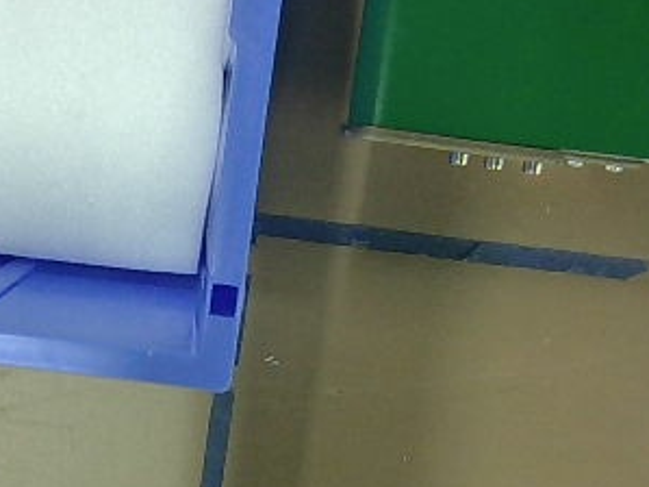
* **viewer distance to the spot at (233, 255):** 0.318 m
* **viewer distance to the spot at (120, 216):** 0.412 m
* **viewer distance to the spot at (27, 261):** 0.417 m
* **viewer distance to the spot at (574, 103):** 0.387 m
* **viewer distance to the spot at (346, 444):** 0.470 m
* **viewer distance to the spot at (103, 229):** 0.412 m
